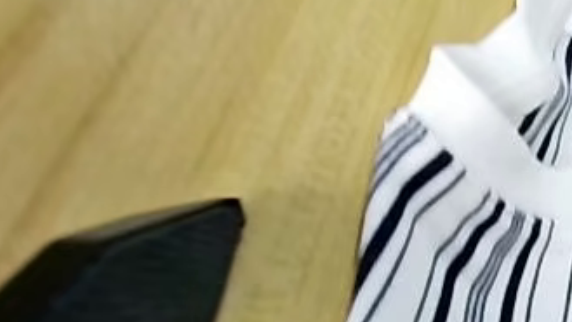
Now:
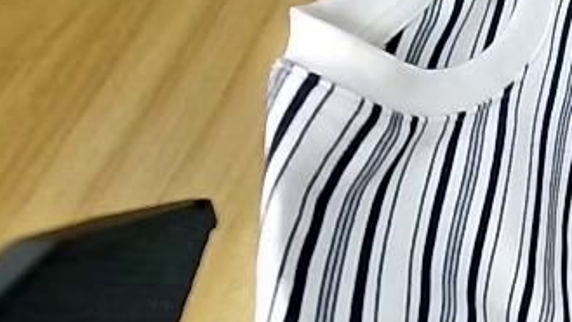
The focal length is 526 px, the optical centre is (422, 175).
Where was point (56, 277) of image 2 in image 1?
on the gripper
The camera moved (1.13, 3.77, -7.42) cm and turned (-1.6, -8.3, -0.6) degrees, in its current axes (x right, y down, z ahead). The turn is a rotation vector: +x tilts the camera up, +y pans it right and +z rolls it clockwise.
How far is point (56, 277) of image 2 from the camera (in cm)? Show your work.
Match in image 1: it moves with the camera, so can't triangulate
Depth ≈ 5.7 cm
